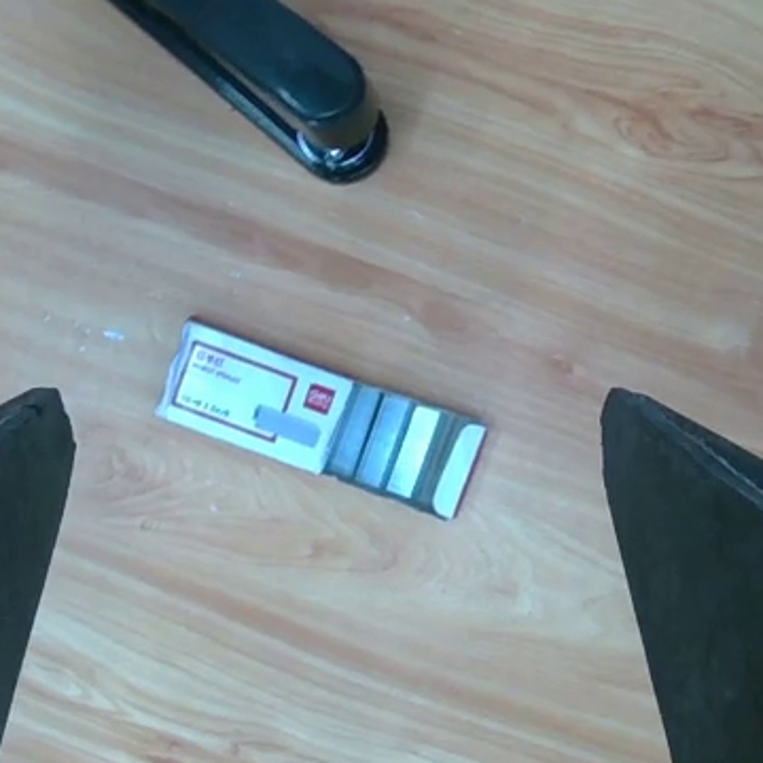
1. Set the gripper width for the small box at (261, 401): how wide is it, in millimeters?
39 mm
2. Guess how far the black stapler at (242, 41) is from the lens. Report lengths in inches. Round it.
12 in
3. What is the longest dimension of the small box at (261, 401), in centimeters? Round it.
12 cm
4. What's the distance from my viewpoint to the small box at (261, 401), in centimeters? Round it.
35 cm
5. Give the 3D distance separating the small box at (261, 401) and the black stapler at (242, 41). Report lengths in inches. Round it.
5 in
